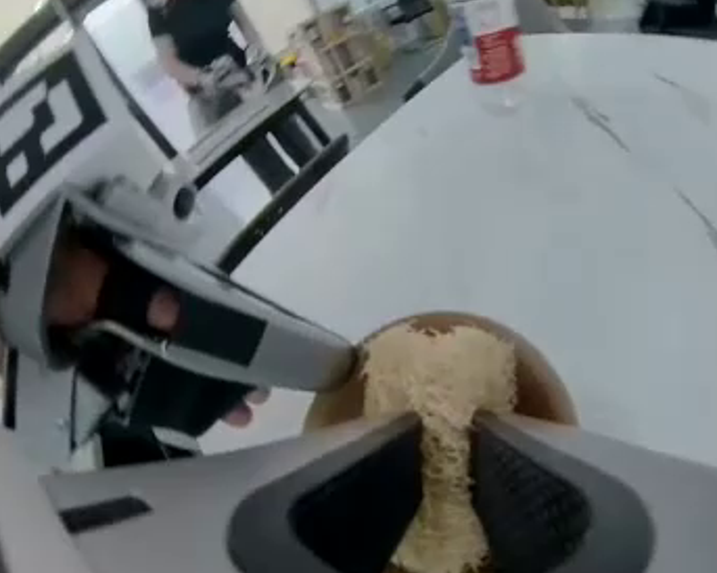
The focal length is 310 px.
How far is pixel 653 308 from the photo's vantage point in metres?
0.119

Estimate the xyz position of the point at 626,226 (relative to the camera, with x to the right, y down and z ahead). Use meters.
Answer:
(0.166, -0.036, 0.149)

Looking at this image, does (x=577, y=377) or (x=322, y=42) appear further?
(x=322, y=42)

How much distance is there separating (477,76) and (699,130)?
0.728 feet

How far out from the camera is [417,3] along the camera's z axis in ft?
9.069

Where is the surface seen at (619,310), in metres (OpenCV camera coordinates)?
(0.137, 0.016, 0.130)

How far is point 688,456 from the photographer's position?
3.16 inches

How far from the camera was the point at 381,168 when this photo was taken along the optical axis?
1.095 feet

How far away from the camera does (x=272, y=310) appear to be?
0.131 m

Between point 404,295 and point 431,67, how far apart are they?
0.883 meters

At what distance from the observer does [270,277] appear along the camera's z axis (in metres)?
0.323

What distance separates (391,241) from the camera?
10.11 inches

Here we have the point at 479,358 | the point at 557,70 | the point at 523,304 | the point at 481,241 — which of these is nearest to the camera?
the point at 479,358

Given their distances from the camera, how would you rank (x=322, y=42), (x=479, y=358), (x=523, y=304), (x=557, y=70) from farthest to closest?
(x=322, y=42) → (x=557, y=70) → (x=523, y=304) → (x=479, y=358)

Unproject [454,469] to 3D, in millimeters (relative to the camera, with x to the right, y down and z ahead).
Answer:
(30, 64, 99)

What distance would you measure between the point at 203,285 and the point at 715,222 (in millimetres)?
275

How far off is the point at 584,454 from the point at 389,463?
0.176 feet

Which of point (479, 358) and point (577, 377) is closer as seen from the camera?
point (479, 358)

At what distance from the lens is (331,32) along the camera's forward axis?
2.473m

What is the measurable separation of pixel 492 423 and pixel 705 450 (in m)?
0.109

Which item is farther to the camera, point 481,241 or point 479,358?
point 481,241

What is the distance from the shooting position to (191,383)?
14.4cm

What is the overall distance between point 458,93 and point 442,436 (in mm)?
414
